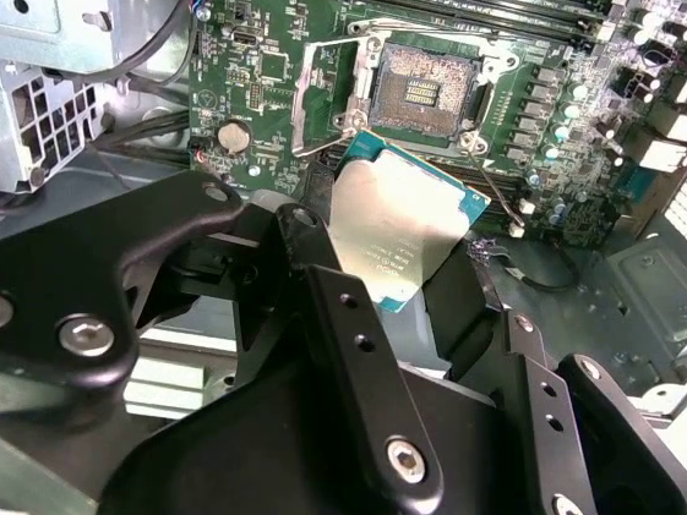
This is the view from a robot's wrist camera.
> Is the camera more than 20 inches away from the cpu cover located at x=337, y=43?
no
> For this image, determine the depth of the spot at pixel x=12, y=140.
9.6 inches
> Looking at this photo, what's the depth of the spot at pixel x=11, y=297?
2.4 inches
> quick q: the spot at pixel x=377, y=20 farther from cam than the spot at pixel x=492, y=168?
no
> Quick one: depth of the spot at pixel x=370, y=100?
11.8 inches
